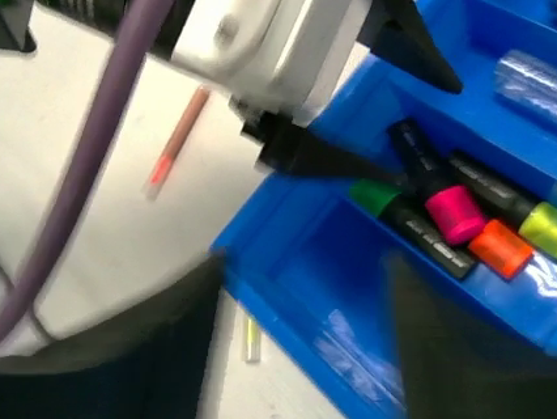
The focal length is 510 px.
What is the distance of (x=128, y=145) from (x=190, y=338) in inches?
17.73

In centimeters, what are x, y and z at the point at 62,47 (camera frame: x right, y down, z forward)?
(-25.5, -19.2, 62.7)

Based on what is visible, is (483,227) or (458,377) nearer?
(458,377)

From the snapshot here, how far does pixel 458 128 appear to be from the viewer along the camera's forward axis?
327mm

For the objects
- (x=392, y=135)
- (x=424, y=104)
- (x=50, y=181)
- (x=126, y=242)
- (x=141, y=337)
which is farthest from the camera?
(x=50, y=181)

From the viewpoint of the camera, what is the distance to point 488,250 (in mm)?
319

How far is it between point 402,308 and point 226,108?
40.4 cm

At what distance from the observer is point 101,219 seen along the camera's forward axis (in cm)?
50.8

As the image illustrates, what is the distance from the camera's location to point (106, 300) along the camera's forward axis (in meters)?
0.473

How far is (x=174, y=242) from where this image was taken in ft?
1.508

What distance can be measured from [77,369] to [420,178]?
1.005ft

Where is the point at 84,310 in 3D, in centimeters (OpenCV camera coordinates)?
(-17.4, 9.1, 48.1)

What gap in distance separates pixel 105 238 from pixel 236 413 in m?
0.212

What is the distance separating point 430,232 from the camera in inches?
13.36

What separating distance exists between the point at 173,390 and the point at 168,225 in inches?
15.21

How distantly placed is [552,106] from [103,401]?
1.142ft

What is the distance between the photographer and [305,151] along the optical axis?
8.54 inches

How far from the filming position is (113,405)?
67 mm

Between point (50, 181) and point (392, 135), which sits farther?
point (50, 181)

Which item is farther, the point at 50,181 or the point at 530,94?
the point at 50,181

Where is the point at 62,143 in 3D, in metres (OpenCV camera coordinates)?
(-0.230, -0.071, 0.570)

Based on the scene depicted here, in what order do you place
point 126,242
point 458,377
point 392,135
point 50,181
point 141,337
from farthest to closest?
point 50,181, point 126,242, point 392,135, point 141,337, point 458,377

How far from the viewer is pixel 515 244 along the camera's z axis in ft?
1.028
